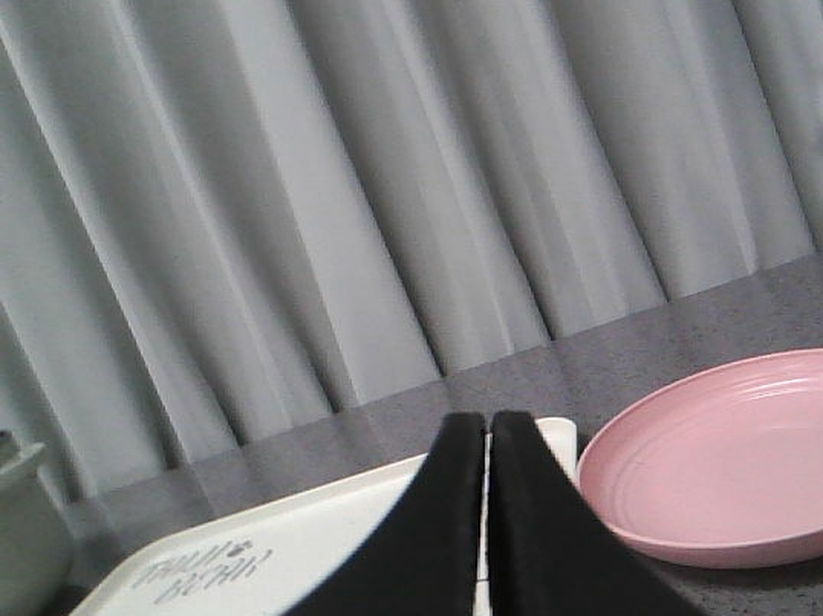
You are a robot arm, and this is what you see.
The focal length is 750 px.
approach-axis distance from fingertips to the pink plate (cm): 24.2
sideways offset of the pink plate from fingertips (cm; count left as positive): -15.6
